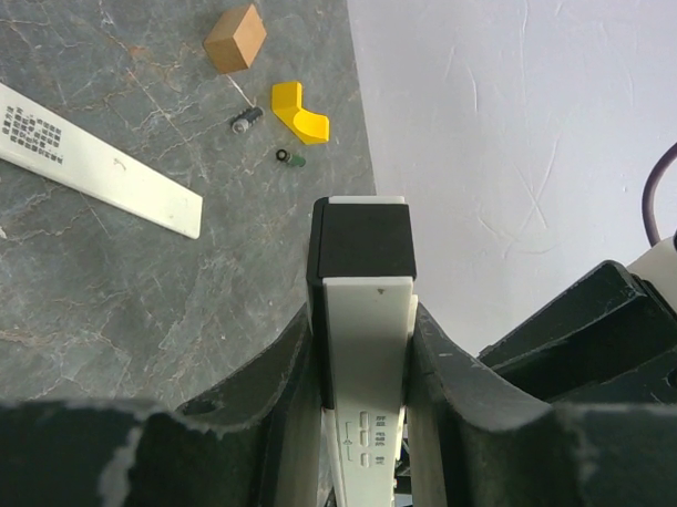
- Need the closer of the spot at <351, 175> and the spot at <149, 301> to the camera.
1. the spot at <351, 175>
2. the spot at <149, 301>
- 2.
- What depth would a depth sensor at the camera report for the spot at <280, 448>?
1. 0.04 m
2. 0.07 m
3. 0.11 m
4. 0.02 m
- 2.
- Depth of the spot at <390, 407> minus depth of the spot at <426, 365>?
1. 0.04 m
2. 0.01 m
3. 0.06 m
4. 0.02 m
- 1.
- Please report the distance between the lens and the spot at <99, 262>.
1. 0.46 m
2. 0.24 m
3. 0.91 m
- 2.
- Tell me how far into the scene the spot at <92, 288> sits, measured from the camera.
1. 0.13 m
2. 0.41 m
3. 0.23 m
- 3.
